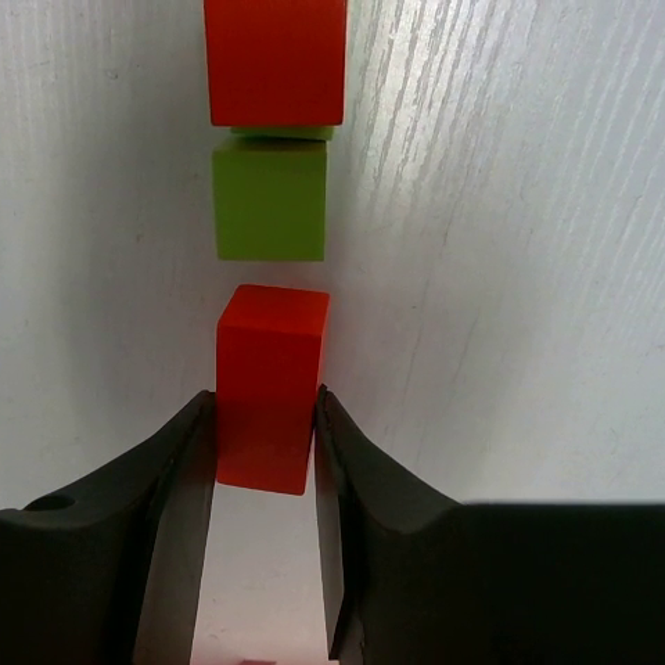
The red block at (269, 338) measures one inch across.
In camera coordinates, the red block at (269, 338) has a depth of five inches.
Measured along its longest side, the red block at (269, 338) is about two inches.
